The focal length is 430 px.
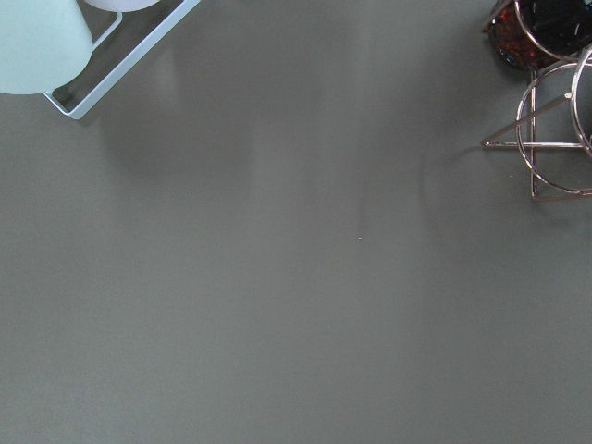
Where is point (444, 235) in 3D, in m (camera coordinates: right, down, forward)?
(0.118, 0.009, 0.344)

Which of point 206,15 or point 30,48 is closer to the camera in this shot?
point 30,48

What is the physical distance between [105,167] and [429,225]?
26.3cm

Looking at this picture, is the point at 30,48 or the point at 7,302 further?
the point at 7,302

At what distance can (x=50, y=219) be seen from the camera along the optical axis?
344 mm

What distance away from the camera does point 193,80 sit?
34.6cm

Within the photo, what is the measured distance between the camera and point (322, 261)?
0.344 metres

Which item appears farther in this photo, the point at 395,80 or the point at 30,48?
the point at 395,80

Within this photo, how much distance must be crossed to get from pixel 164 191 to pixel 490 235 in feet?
0.865

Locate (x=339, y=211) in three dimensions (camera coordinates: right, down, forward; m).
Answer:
(0.034, -0.011, 0.344)

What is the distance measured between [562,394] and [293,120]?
30.7 cm

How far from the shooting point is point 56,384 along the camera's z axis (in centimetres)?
34.1

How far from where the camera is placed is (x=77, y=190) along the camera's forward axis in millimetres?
344

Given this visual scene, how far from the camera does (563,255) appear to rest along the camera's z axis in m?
0.345

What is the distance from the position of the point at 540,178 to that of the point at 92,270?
365mm

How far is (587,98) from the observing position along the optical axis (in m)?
0.346

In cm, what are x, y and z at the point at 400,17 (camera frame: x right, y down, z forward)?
(8.4, -16.8, 34.8)

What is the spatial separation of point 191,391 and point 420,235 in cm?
22.0

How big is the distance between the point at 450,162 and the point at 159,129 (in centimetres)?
23.5

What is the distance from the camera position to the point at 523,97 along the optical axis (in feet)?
1.131

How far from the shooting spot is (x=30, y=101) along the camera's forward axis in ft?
1.133
